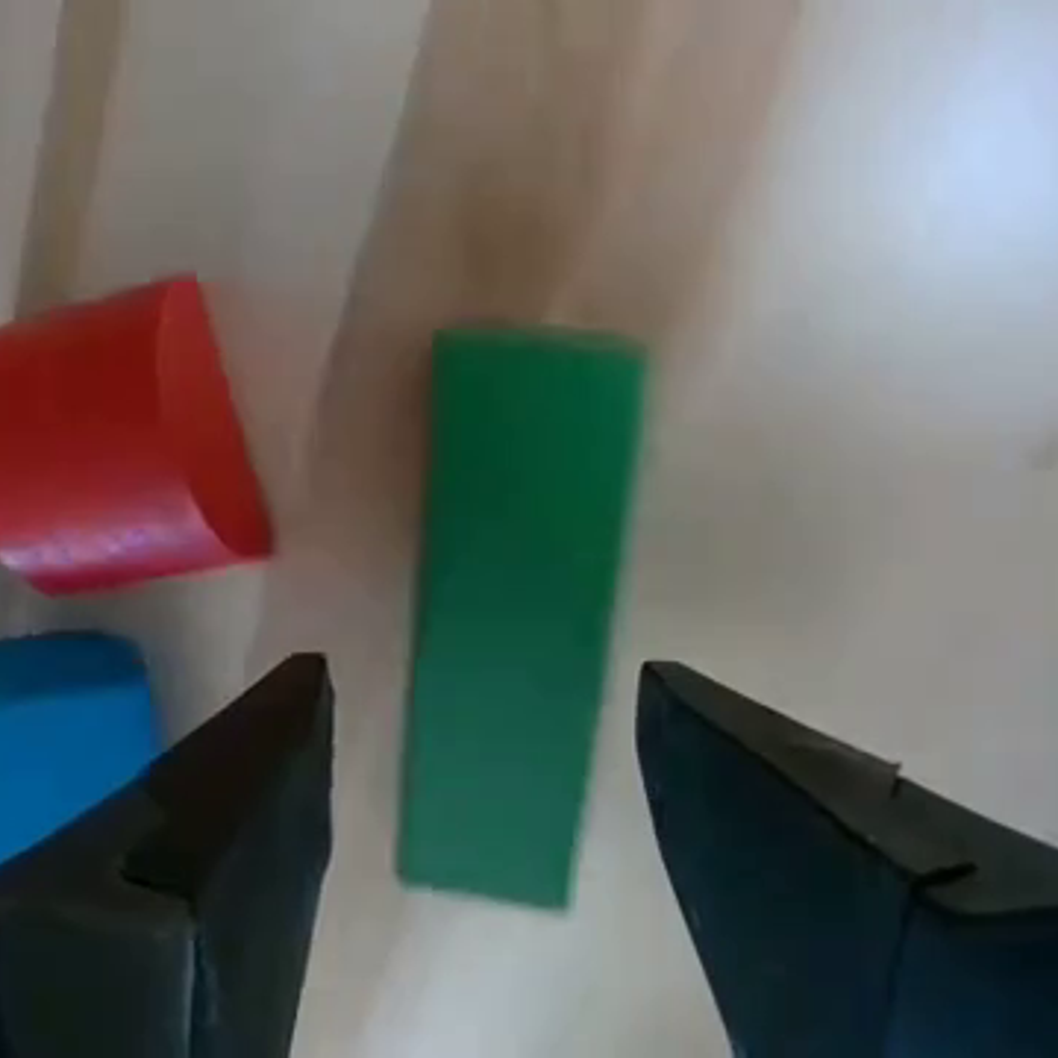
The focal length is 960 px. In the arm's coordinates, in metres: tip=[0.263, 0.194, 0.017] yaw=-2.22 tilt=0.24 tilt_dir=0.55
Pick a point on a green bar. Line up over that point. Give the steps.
Green bar: at (518, 648)
Where the gripper would land: (501, 659)
Gap right in the picture: about 0.002 m
Gap up in the picture: about 0.001 m
Picture right, in the arm's axes = (cos(yaw), sin(yaw)) = (cos(-2.22), sin(-2.22)) = (-0.605, -0.797)
Picture up, in the arm's axes = (-sin(yaw), cos(yaw)) = (0.797, -0.605)
Move = gap right * picture right + gap up * picture up = 0.002 * (-0.605, -0.797) + 0.001 * (0.797, -0.605) = (0.000, -0.002) m
Goal = tip + move = (0.263, 0.194) + (0.000, -0.002) = (0.263, 0.192) m
Distance to move = sqrt(0.000^2 + (-0.002)^2) = 0.002 m
Lined up before moving (within 0.02 m)? 0.002 < 0.02, so yes
